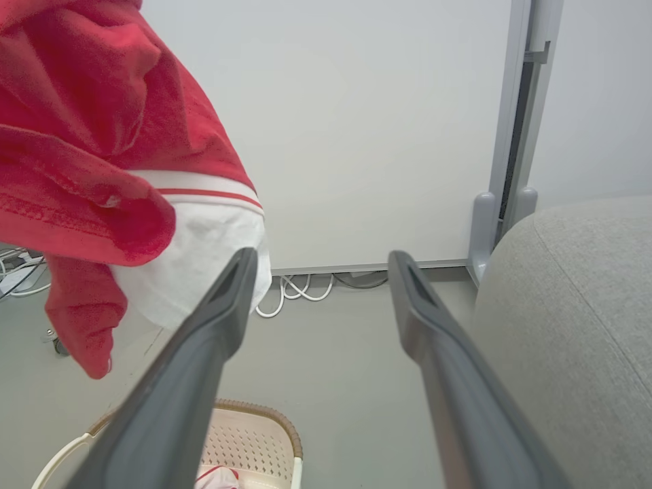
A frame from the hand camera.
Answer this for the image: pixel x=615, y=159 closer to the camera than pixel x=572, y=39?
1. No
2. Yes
1
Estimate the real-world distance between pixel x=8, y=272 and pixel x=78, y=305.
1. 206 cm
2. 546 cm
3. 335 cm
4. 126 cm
4
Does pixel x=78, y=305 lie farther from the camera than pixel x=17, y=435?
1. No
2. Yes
1
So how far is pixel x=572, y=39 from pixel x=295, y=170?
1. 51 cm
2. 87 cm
1
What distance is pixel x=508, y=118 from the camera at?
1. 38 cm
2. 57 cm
2
